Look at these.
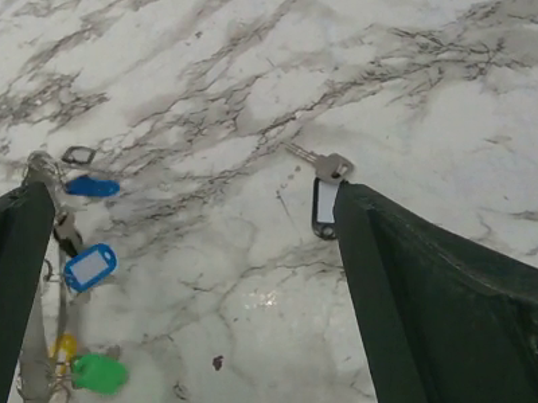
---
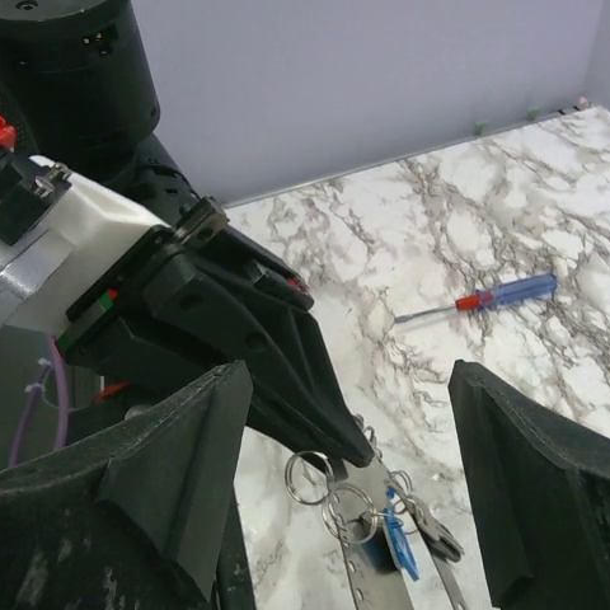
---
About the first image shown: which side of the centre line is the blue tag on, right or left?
left

